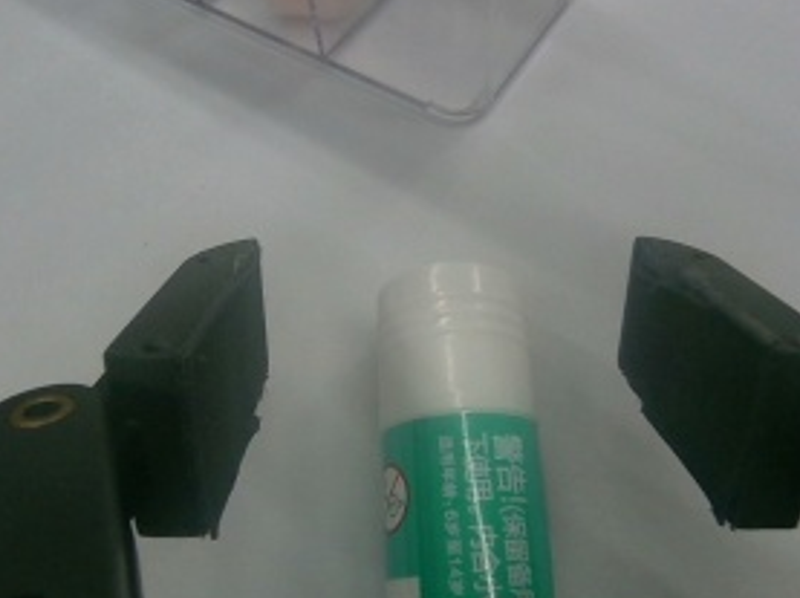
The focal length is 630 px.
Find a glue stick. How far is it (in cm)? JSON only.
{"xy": [472, 582], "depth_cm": 8.3}
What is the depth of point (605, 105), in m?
0.151
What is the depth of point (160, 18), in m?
0.171
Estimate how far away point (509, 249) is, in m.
0.134
